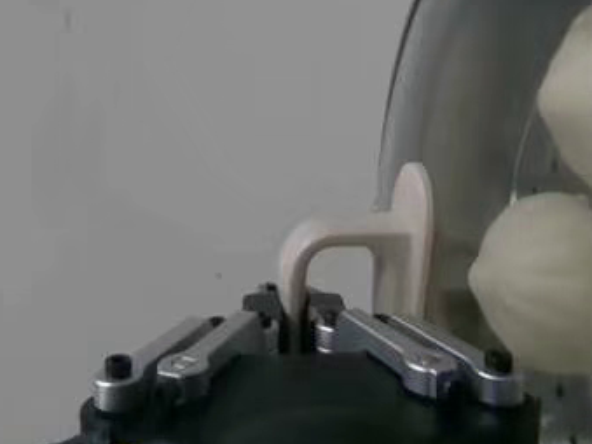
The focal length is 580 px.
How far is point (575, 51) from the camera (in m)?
0.184
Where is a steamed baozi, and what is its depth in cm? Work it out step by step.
Location: (547, 278)
Edge pixels: (549, 194), (549, 371)
Apparent size = 371 - 194 = 177 px
Physical size ≈ 7.4 cm
Distance from the camera = focal length × physical size / apparent size = 580 × 7.4 / 177 = 24.2 cm
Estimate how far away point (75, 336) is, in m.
0.533
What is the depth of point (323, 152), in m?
0.517
